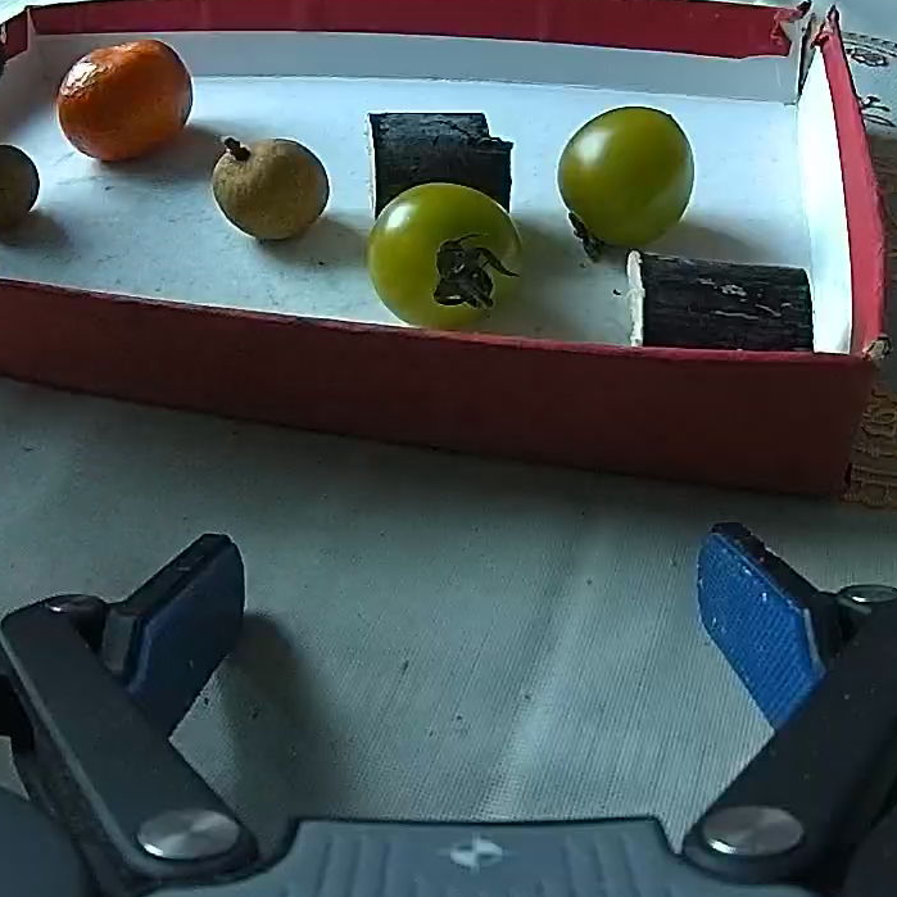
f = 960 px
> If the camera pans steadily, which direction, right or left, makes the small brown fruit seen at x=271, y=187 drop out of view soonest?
Right
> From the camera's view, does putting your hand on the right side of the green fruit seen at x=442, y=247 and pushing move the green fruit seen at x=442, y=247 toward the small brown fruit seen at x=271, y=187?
Yes
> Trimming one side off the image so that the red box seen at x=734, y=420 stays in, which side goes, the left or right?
Left
